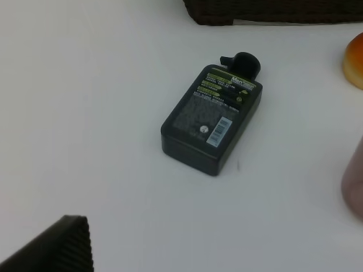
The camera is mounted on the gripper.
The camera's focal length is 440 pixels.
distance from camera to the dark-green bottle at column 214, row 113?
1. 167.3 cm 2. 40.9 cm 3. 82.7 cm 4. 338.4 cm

2

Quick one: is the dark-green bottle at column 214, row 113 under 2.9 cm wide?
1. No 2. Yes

1

